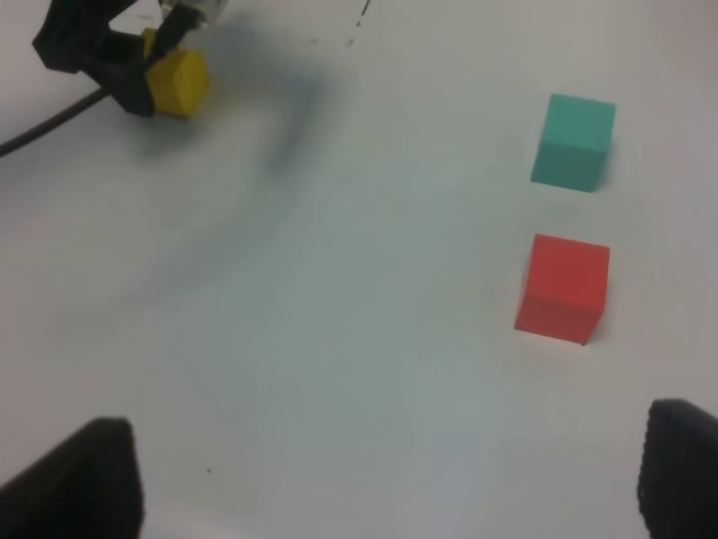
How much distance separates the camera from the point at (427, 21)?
532 millimeters
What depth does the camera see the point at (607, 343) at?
367 millimeters
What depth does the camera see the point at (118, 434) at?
110 millimeters
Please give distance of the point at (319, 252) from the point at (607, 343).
171 millimeters
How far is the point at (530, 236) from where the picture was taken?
410 millimeters
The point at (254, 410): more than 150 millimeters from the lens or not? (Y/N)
Y
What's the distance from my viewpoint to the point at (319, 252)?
408 millimeters
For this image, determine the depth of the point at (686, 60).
498 millimeters
